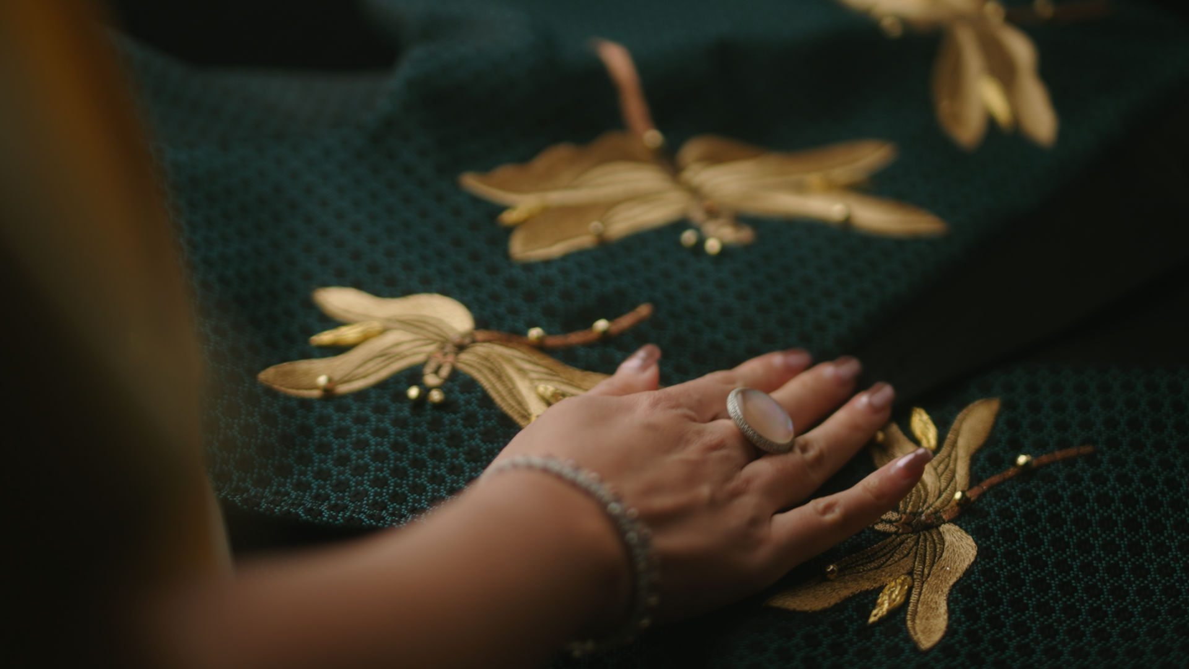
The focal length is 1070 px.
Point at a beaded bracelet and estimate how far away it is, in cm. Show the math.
Position in the image: (627, 533)
Edges: (553, 457), (648, 626)
Span in the image = sqrt((648 - 553)^2 + (626 - 457)^2) = 194 px
Physical span: about 6.0 cm
Distance = focal length * physical span / span in the image = 1070 * 6.0 / 194 = 33.1 cm
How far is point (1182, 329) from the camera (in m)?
0.46
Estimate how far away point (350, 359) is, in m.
0.41
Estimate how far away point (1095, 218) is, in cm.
49.0
